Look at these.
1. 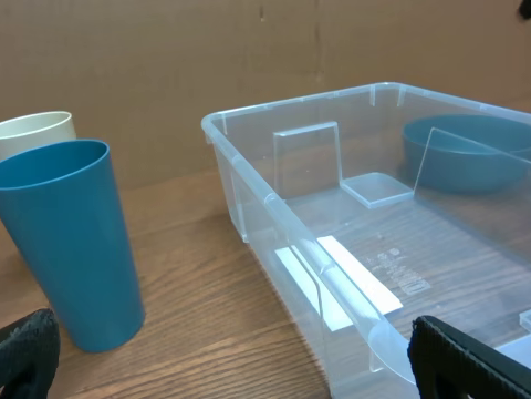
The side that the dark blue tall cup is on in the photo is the left.
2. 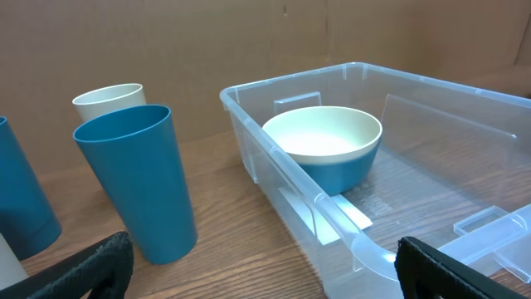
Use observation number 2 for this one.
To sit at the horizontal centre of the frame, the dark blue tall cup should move right.
